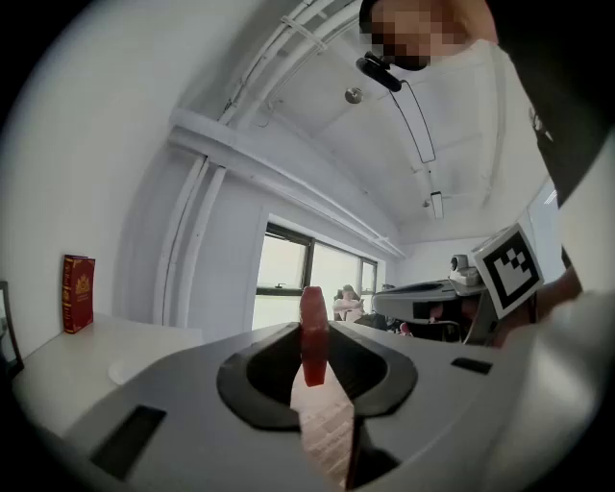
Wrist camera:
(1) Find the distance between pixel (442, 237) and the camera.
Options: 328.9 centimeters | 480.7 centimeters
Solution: 328.9 centimeters
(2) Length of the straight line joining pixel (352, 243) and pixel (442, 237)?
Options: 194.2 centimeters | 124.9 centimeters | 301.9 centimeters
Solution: 301.9 centimeters
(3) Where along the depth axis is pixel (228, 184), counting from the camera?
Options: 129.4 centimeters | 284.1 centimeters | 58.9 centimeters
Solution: 129.4 centimeters
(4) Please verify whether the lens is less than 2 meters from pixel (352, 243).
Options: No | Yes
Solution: No
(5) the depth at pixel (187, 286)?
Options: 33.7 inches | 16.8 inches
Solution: 33.7 inches
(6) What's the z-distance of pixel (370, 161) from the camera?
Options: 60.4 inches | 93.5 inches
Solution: 93.5 inches
